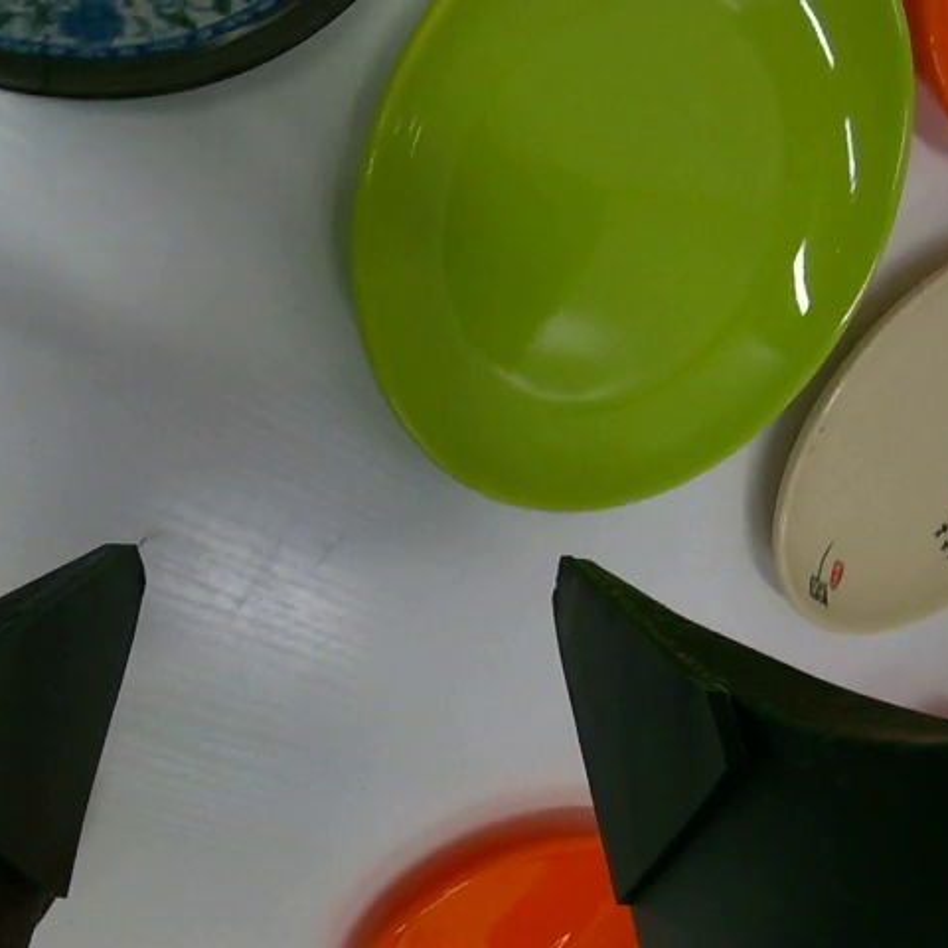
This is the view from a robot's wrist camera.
the orange plate seen at <524, 883> lateral offset from the jaws: 69 mm to the right.
the black plate seen at <42, 48> L/R of the jaws: Left.
jaw tips to the black plate seen at <42, 48> forward along the approach axis: 61 mm.
